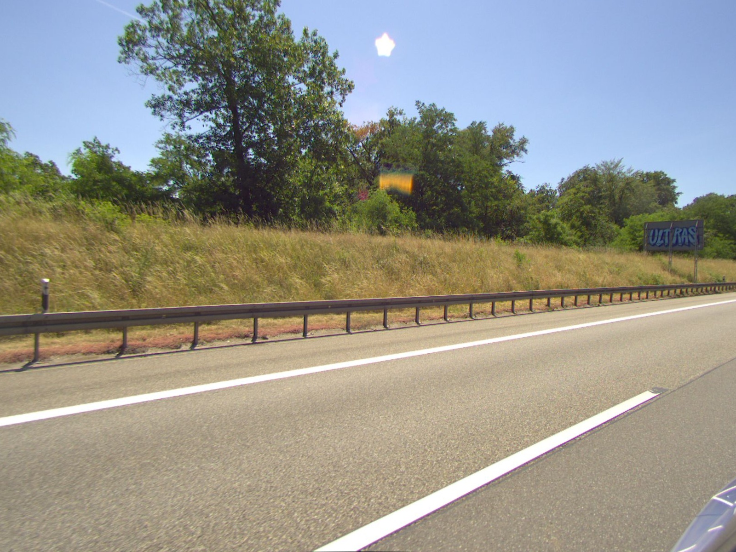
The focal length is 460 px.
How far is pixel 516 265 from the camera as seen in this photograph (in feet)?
72.8

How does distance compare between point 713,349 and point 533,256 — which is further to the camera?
point 533,256

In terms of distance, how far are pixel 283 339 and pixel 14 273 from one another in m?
6.02

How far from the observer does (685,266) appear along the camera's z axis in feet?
137

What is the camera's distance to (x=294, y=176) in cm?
3006

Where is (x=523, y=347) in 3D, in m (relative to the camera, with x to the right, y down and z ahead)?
(3.04, 1.34, 9.01)

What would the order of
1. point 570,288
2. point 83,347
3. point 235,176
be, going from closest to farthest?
point 83,347 < point 570,288 < point 235,176

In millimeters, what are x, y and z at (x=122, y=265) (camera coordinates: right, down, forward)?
(-6267, -252, 11527)

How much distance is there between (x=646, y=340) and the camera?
10.1m

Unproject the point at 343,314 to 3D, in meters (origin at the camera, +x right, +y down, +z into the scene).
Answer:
(-0.73, 1.08, 13.37)

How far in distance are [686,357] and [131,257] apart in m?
12.0

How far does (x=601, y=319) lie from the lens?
568 inches

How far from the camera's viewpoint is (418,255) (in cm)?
1940

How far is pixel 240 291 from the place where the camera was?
489 inches

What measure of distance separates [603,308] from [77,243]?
18.2 metres

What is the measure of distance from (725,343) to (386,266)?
10.9m

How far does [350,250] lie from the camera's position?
1717 cm

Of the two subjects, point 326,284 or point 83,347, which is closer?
point 83,347

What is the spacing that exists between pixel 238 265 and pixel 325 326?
146 inches

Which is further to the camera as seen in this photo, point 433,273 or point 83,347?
point 433,273

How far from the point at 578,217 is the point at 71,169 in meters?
72.5

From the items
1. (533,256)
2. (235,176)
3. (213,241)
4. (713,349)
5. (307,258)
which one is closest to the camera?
(713,349)

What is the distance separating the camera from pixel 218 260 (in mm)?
13628
